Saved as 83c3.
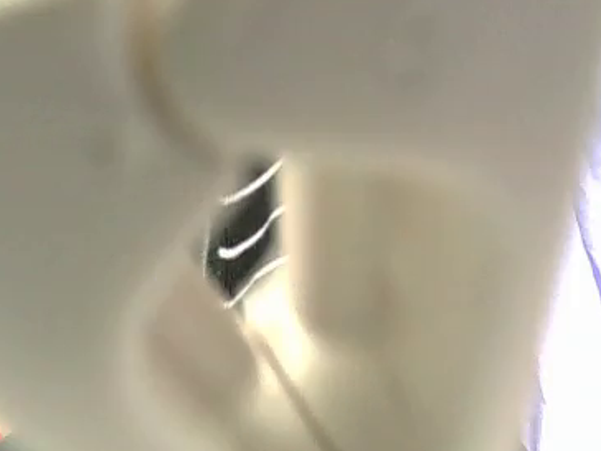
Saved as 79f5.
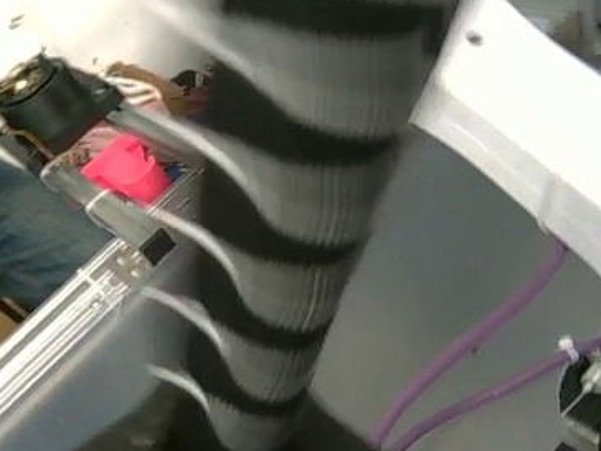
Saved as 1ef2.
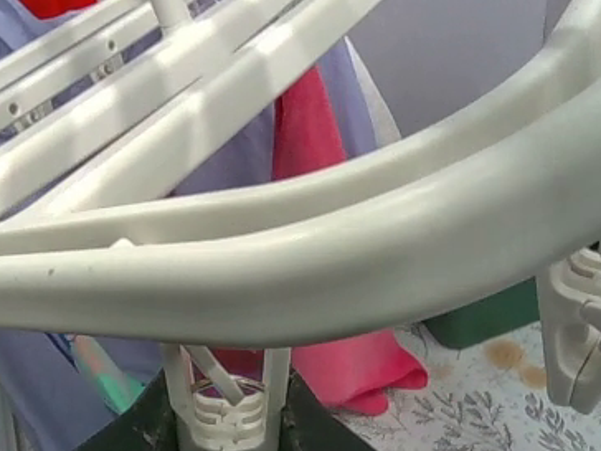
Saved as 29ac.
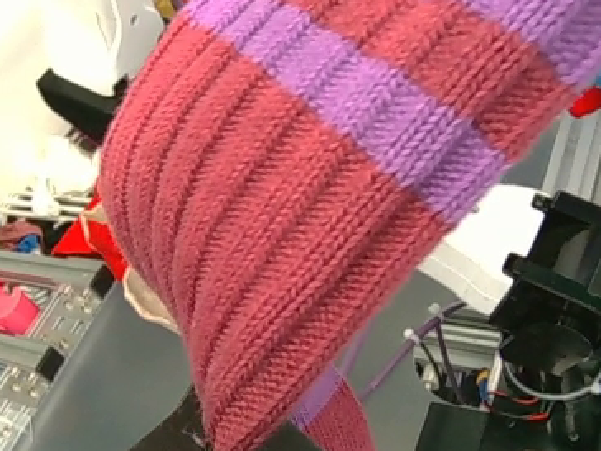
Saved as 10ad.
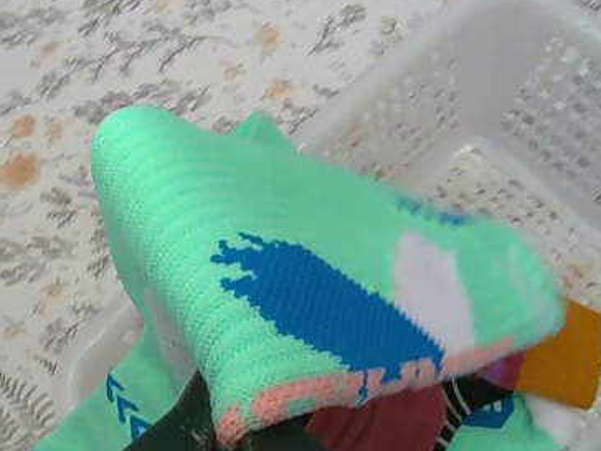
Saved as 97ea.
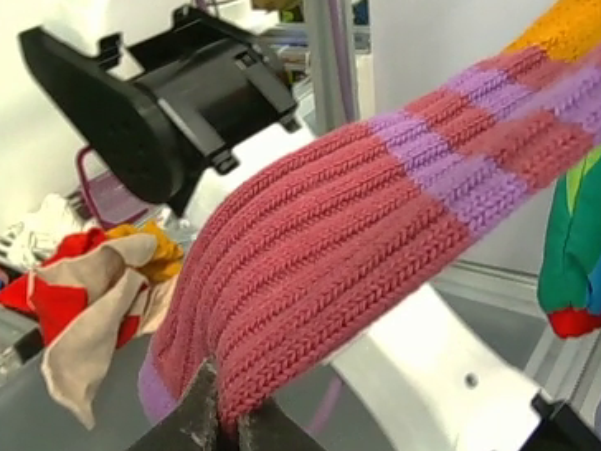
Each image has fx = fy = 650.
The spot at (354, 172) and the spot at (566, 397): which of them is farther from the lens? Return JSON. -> {"value": "spot at (566, 397)"}
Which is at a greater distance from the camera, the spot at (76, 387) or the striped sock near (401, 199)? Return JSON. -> {"value": "spot at (76, 387)"}
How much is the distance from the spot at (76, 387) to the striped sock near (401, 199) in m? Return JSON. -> {"value_m": 0.466}
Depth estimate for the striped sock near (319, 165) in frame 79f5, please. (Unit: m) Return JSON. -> {"value_m": 0.071}
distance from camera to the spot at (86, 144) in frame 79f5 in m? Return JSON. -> {"value_m": 0.798}
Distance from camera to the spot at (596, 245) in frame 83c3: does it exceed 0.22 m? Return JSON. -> {"value": true}
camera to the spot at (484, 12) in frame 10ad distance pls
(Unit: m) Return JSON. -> {"value_m": 0.377}
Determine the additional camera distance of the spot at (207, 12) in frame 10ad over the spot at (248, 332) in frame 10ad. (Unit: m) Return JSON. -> {"value_m": 0.408}
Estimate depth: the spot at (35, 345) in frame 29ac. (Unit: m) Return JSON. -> {"value_m": 0.650}
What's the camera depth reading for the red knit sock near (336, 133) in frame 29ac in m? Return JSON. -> {"value_m": 0.088}
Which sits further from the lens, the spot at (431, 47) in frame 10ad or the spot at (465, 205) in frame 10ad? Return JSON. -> {"value": "spot at (465, 205) in frame 10ad"}
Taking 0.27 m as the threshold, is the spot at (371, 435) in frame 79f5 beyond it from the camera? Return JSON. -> {"value": true}
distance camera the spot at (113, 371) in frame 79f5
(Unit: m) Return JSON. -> {"value_m": 0.546}
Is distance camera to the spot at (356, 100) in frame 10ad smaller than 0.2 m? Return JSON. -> {"value": false}
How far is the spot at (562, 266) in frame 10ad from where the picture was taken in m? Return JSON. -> {"value_m": 0.421}
